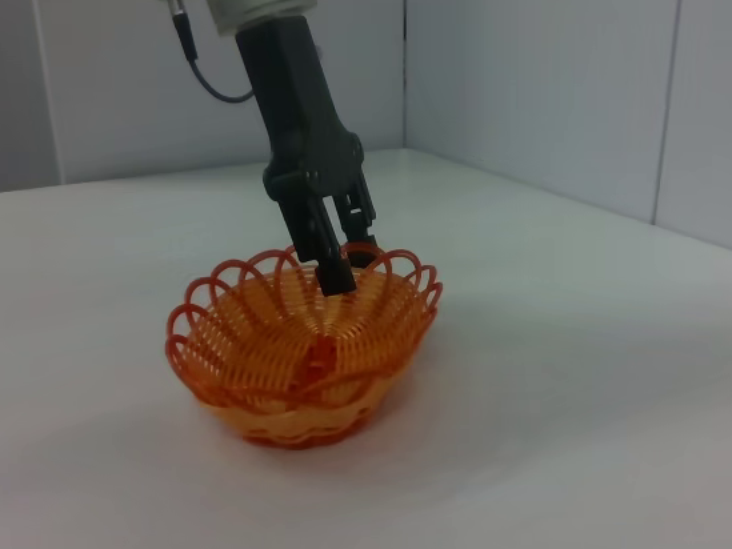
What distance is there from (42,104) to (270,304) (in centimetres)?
50.0

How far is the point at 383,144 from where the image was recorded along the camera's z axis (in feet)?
3.17

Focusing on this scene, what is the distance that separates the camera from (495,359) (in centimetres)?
42.6

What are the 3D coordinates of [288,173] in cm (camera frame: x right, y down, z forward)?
(-3.5, -4.5, 36.1)

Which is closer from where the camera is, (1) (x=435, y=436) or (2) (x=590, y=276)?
(1) (x=435, y=436)

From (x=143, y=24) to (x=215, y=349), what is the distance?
0.53 metres

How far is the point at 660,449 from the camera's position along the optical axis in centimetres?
34.2

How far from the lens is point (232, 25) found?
1.150 feet

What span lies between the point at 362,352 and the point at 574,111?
16.13 inches

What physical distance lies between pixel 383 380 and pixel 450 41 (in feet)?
1.94

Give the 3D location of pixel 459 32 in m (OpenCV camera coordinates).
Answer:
(0.098, -0.253, 0.841)

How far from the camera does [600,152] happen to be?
69.0 centimetres

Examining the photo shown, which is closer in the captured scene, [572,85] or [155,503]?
[155,503]

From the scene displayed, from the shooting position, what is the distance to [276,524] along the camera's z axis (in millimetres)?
302

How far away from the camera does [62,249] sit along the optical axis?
0.61 metres

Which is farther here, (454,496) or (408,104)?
(408,104)

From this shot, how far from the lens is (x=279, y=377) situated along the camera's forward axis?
38.1 centimetres

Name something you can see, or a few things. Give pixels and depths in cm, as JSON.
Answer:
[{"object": "basket", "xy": [306, 365], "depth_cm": 39.1}]
